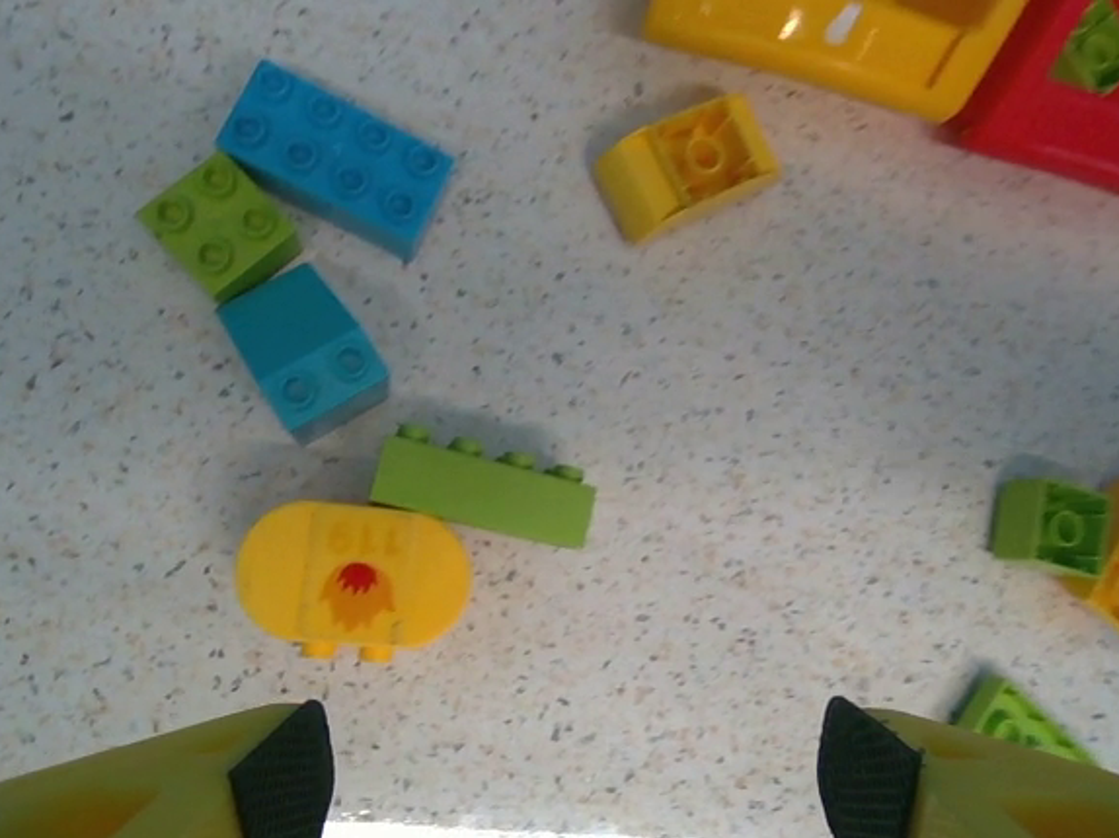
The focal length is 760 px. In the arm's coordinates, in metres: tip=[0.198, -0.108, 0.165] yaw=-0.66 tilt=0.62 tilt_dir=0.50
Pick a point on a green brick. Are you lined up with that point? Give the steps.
Green brick: at (453, 486)
Spot straight below the gripper: (457, 628)
Error right in the image ≈ -0.002 m
Error up in the image ≈ 0.040 m
Image right, in the arm's axes = (cos(yaw), sin(yaw)) = (cos(-0.66), sin(-0.66)) = (0.790, -0.613)
Image up, in the arm's axes = (-sin(yaw), cos(yaw)) = (0.613, 0.790)
Move = error right × image right + error up × image up = -0.002 × (0.790, -0.613) + 0.040 × (0.613, 0.790) = (0.023, 0.033) m
Target = tip + move = (0.198, -0.108) + (0.023, 0.033) = (0.221, -0.075) m
Distance to move = √(0.023² + 0.033²) = 0.040 m
Lined up (within 0.02 m)? 0.040 ≥ 0.02, so no
